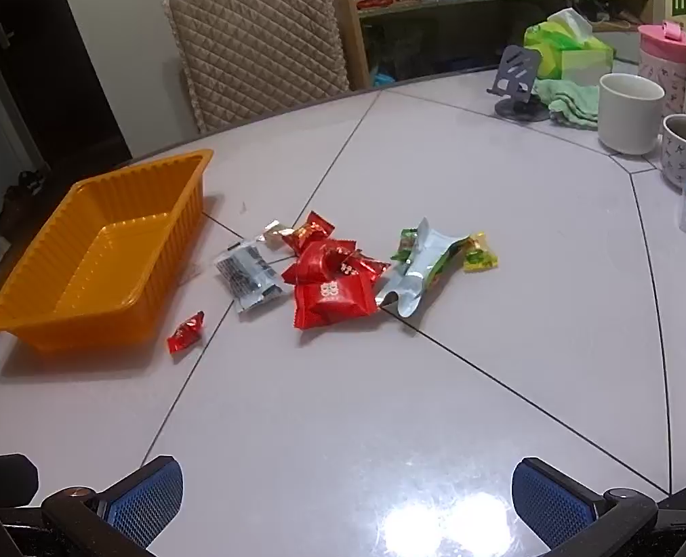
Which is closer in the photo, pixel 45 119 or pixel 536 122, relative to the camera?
pixel 536 122

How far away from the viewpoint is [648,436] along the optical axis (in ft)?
0.98

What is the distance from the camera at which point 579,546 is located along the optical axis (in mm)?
65

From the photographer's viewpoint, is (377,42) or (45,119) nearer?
(377,42)

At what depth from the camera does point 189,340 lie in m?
0.44

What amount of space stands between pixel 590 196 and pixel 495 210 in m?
0.11

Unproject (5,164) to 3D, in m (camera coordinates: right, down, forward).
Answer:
(-2.105, -0.779, 2.617)

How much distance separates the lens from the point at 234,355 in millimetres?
428

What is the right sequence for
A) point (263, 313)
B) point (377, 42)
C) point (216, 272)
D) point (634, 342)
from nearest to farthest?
point (634, 342)
point (263, 313)
point (216, 272)
point (377, 42)

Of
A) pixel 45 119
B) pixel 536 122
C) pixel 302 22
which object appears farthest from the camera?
pixel 45 119

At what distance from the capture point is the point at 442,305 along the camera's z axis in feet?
1.40

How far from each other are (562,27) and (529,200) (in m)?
0.40

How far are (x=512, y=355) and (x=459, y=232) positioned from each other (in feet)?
0.53

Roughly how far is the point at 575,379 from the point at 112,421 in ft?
1.26

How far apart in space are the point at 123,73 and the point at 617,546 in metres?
1.72

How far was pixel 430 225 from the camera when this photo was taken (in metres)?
0.51

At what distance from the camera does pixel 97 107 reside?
2.81m

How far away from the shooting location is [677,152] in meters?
0.46

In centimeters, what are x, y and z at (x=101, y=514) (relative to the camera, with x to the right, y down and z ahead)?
(-4.9, 4.5, 8.4)

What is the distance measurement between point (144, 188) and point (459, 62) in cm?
119.5

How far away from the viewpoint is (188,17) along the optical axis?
118.0 centimetres

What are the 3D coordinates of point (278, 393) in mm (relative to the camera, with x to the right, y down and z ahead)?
(-51, 90, 390)

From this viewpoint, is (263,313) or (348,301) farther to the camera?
(263,313)
